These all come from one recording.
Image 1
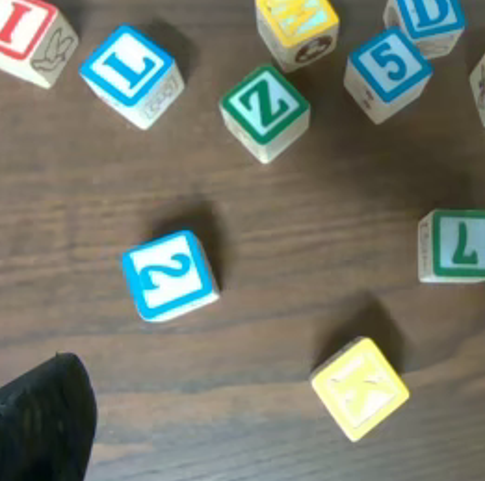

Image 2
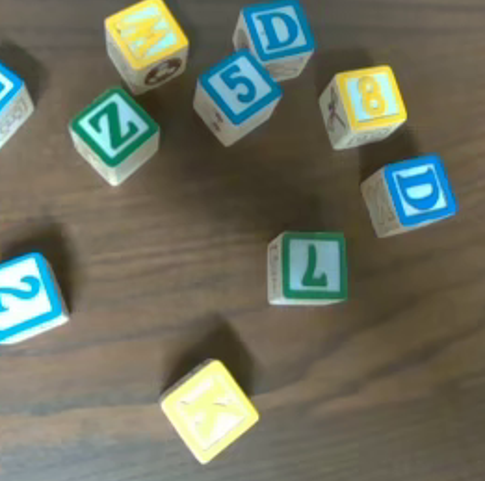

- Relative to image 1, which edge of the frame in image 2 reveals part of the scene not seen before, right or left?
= right
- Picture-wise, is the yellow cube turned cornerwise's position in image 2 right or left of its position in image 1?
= left
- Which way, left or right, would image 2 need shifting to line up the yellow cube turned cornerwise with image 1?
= right
